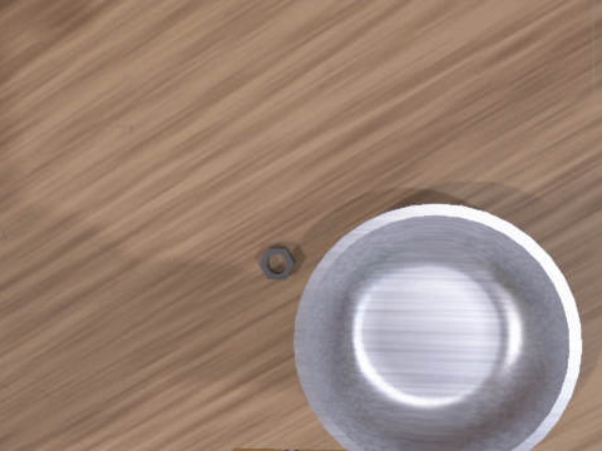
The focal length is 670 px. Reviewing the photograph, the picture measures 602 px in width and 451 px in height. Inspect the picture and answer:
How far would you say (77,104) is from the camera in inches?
8.34

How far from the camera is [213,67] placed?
0.206m

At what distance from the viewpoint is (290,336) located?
0.692ft

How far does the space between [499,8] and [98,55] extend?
0.406 ft

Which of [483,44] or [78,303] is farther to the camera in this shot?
[78,303]

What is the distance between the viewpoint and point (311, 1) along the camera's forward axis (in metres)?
0.201

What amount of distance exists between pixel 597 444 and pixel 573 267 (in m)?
0.055

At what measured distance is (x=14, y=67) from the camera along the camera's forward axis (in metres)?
0.213

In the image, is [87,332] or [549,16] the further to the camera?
[87,332]

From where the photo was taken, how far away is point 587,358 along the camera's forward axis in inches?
7.93

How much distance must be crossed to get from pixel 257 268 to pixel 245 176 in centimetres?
2.9

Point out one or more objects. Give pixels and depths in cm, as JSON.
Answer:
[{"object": "bowl", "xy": [437, 335], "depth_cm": 20.2}, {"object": "nut", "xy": [270, 271], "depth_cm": 20.5}]

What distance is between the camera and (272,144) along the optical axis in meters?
0.206

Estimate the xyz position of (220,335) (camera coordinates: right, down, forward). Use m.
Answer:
(-0.026, 0.035, 0.213)

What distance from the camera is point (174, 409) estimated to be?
21.7 centimetres

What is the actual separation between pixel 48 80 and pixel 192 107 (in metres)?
0.048

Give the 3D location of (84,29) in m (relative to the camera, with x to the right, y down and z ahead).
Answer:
(-0.068, -0.062, 0.210)
